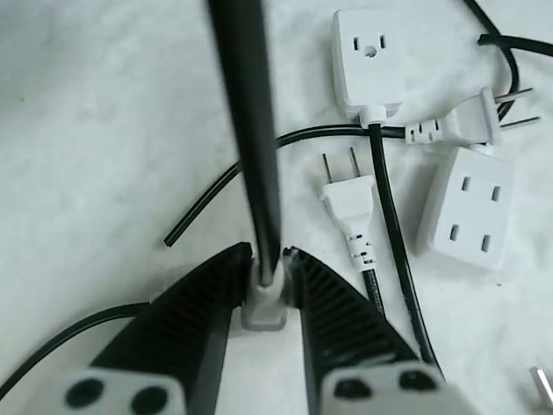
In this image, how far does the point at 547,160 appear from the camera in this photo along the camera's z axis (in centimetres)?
18.5

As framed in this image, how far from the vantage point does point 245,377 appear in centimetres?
15.9

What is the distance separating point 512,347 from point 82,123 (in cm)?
21.7

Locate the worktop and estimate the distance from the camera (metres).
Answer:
(83, 127), 0.197 metres

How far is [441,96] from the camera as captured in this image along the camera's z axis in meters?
0.198

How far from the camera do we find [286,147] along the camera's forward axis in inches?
7.50

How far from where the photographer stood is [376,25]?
7.28 inches

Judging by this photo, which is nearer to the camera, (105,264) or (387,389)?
(387,389)

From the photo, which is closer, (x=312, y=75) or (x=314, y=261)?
(x=314, y=261)

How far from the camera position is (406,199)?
18.0 cm

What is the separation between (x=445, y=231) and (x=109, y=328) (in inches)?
5.56

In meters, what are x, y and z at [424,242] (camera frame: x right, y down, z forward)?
(0.059, 0.014, 0.161)

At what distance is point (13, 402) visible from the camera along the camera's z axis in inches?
6.21

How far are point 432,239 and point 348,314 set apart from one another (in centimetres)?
7.2

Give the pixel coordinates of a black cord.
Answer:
[252, 127]

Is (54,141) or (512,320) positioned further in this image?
(54,141)

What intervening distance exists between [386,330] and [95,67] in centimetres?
19.7

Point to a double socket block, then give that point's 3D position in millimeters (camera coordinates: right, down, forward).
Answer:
[471,207], at (78, 0, 160)

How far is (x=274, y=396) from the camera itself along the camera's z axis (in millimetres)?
157

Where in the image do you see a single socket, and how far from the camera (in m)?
(374,61), 0.183 m

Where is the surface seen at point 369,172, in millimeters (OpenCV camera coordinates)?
(43, -16, 184)
